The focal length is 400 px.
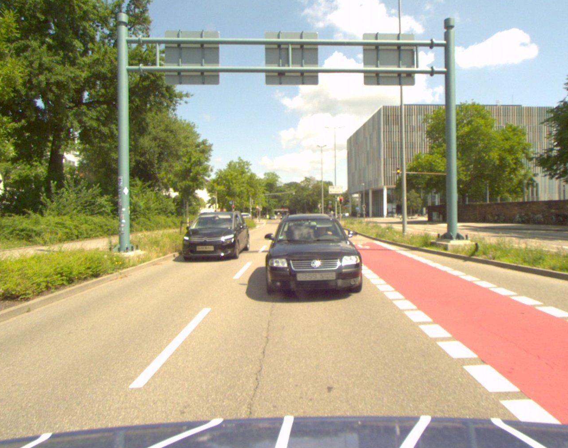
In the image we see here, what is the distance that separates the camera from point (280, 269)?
6860 millimetres

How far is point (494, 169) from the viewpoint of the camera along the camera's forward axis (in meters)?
58.8

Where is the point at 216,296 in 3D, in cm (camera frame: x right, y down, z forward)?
(-134, 145, 814)

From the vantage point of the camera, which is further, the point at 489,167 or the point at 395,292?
the point at 489,167

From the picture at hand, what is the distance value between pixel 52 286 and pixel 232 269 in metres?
4.89

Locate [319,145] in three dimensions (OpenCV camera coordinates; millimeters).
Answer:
(6832, -15058, 76591)

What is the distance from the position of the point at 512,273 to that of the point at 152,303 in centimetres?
779

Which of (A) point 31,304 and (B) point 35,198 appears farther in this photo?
(B) point 35,198

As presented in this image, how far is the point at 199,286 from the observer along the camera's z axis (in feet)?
30.7

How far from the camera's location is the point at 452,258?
11656mm

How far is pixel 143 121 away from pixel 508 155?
4113 cm

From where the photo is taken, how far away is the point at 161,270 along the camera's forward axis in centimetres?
1218

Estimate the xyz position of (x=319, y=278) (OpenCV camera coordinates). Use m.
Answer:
(0.58, 0.88, 6.56)

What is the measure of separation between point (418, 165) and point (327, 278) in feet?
158

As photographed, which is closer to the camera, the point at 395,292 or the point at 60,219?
the point at 395,292

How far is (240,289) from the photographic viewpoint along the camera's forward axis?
8.79 m

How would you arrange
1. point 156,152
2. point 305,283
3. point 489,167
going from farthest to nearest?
point 489,167 → point 156,152 → point 305,283

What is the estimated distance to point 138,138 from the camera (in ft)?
105

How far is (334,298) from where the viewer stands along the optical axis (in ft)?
24.7

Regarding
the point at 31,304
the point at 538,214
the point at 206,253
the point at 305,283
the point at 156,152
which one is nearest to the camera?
the point at 305,283

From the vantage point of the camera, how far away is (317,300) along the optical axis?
24.5 feet

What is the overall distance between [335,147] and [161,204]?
24.6 m

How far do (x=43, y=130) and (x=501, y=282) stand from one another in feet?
75.8
